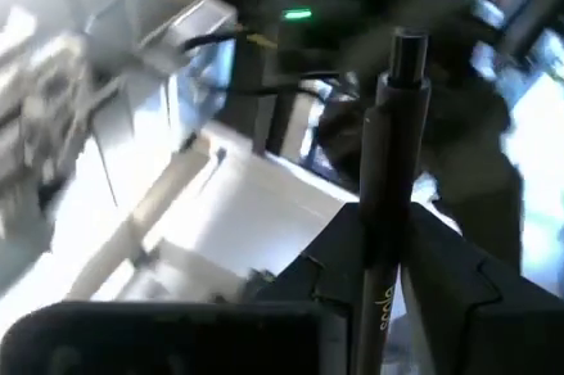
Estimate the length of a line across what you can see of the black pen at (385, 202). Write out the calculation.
Physical size ~ 1.1 cm
Endpoints: (360, 198), (409, 207)
Size in the image = sqrt((409 - 360)**2 + (207 - 198)**2) = 50 px
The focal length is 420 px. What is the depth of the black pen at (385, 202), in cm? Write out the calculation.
Distance from the camera = focal length * physical size / size in the image = 420 * 1.1 / 50 = 9.2 cm
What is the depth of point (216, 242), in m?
4.471
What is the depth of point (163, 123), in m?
3.841
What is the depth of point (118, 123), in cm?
334.4
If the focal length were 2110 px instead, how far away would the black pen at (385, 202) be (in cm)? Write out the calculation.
Distance from the camera = focal length * physical size / size in the image = 2110 * 1.1 / 50 = 46.4 cm
